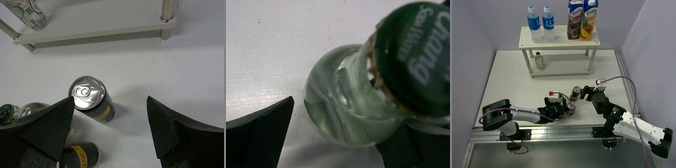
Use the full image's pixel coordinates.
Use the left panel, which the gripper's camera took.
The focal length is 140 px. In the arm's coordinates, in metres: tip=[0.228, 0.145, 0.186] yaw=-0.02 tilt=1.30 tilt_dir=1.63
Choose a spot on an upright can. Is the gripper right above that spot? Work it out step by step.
Upright can: at (91, 98)
Where the gripper would land: (136, 122)
Offset right in the picture: about -0.040 m
Offset up in the picture: about 0.016 m
Picture right, in the arm's axes = (cos(yaw), sin(yaw)) = (cos(-0.02), sin(-0.02)) = (1.000, -0.020)
Picture up, in the arm's axes = (-sin(yaw), cos(yaw)) = (0.020, 1.000)
Move = offset right * picture right + offset up * picture up = -0.040 * (1.000, -0.020) + 0.016 * (0.020, 1.000) = (-0.040, 0.017) m
New position = tip + move = (0.228, 0.145) + (-0.040, 0.017) = (0.188, 0.162) m
Distance to move = sqrt((-0.040)^2 + 0.017^2) = 0.043 m
Lined up (within 0.02 m)? 0.043 >= 0.02, so no
